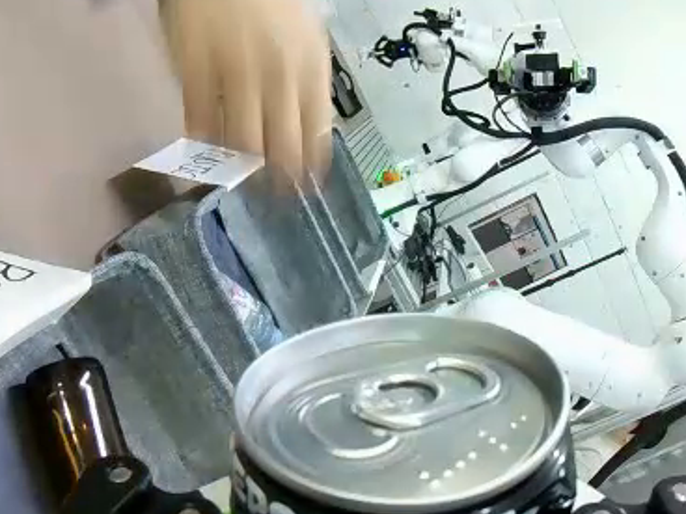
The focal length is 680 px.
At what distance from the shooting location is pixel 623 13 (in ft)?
9.993

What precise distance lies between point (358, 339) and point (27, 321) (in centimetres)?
25.2

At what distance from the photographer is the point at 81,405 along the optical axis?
37.8 centimetres

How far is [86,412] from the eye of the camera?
0.379 metres

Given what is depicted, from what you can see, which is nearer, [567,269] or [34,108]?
[34,108]

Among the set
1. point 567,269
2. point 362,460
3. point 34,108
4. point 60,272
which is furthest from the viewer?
point 567,269

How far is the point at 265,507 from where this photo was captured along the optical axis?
0.321 ft

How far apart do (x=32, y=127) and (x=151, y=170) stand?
0.414 feet

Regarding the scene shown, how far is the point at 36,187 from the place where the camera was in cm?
44.8

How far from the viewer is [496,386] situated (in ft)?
0.369

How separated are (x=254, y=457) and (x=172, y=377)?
0.412 metres

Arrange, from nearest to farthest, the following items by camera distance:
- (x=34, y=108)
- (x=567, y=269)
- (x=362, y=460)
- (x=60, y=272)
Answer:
(x=362, y=460) → (x=60, y=272) → (x=34, y=108) → (x=567, y=269)

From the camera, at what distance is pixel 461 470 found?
95 mm

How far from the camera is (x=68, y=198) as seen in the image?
0.474 metres

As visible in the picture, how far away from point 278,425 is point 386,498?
0.080 ft

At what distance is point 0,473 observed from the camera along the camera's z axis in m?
0.333

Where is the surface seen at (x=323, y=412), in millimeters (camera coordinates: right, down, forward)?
(-3, 26, 110)

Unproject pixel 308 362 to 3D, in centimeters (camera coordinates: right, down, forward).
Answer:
(-0.6, 1.9, 12.1)

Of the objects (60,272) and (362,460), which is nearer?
(362,460)

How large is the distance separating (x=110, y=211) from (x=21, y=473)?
232mm

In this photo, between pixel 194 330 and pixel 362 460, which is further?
pixel 194 330

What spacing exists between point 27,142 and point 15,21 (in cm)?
11.1

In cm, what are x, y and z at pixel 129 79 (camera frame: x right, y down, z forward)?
(-19.9, -16.5, 59.4)
